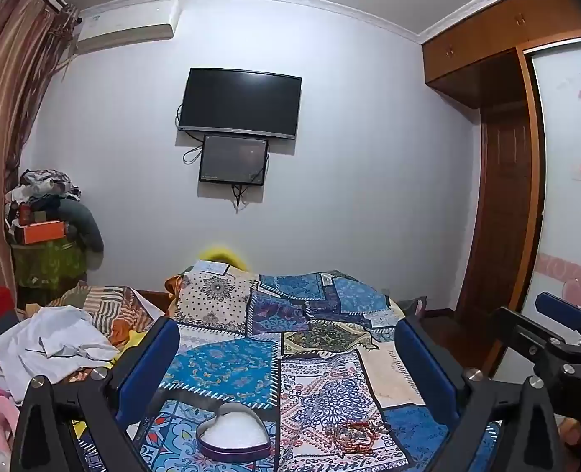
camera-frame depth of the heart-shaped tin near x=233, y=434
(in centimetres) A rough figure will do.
27 cm.
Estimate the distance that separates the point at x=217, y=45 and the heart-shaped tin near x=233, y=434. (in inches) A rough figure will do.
78 in.
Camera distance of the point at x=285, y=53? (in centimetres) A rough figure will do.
146 cm.
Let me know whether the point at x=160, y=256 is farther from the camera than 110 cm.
Yes.
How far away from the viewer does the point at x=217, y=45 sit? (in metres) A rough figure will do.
1.36 m.
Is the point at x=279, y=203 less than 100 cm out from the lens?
No.
